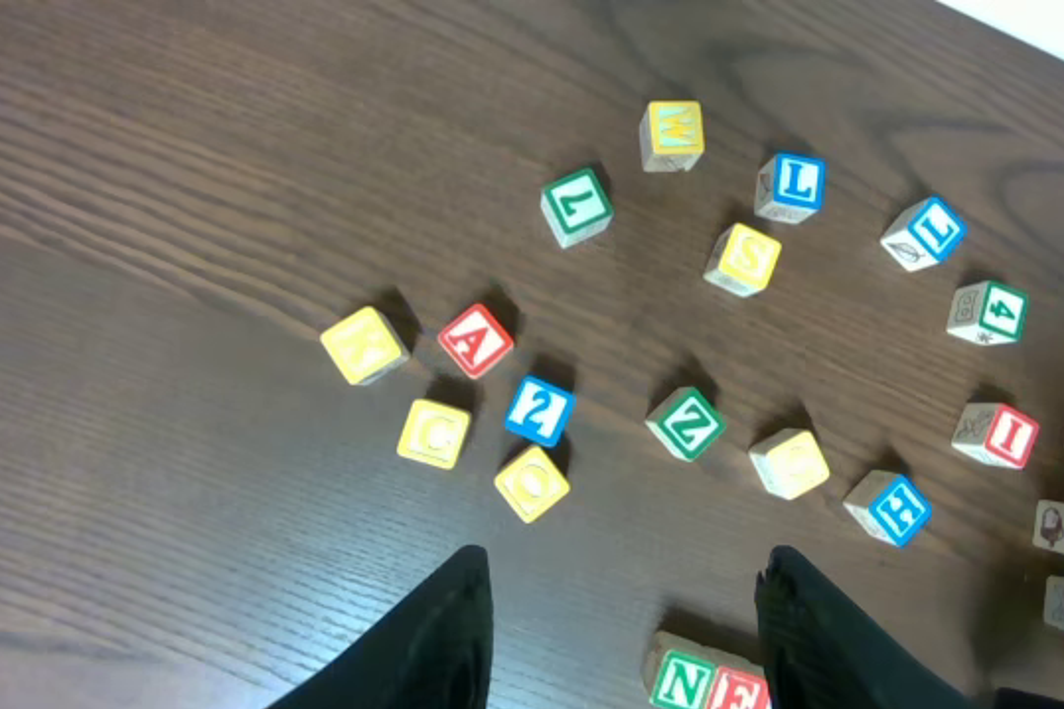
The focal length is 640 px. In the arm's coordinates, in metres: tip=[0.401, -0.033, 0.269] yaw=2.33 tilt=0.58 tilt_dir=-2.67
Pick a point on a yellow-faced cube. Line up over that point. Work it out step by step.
Yellow-faced cube: at (530, 482)
Where the gripper would land: (530, 465)
Error right in the image ≈ 0.000 m
Error up in the image ≈ -0.008 m
Image right, in the arm's axes = (cos(yaw), sin(yaw)) = (cos(2.33), sin(2.33)) = (-0.688, 0.725)
Image up, in the arm's axes = (-sin(yaw), cos(yaw)) = (-0.725, -0.688)
Move = error right × image right + error up × image up = 0.000 × (-0.688, 0.725) + (-0.008) × (-0.725, -0.688) = (0.006, 0.006) m
Target = tip + move = (0.401, -0.033) + (0.006, 0.006) = (0.407, -0.027) m
Length of the move = √(0.006² + 0.006²) = 0.008 m
Lined up before moving (within 0.02 m)? 0.008 < 0.02, so yes
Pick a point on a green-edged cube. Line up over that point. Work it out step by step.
Green-edged cube: at (573, 198)
Where the gripper would land: (530, 465)
Error right in the image ≈ 0.020 m
Error up in the image ≈ 0.144 m
Image right, in the arm's axes = (cos(yaw), sin(yaw)) = (cos(2.33), sin(2.33)) = (-0.688, 0.725)
Image up, in the arm's axes = (-sin(yaw), cos(yaw)) = (-0.725, -0.688)
Move = error right × image right + error up × image up = 0.020 × (-0.688, 0.725) + 0.144 × (-0.725, -0.688) = (-0.118, -0.085) m
Target = tip + move = (0.401, -0.033) + (-0.118, -0.085) = (0.283, -0.118) m
Length of the move = √((-0.118)² + (-0.085)²) = 0.145 m
Lined up before moving (within 0.02 m)? 0.145 ≥ 0.02, so no
